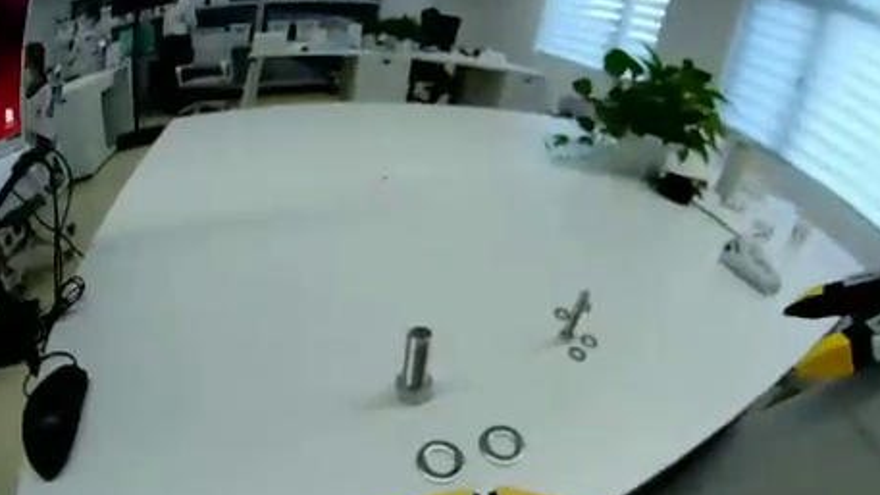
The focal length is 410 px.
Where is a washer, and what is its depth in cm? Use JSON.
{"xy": [428, 447], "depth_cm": 29.6}
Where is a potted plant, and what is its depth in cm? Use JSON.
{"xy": [655, 110], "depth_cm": 85.1}
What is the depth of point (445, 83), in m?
3.734
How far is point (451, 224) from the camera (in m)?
0.571
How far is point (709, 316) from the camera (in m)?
0.528
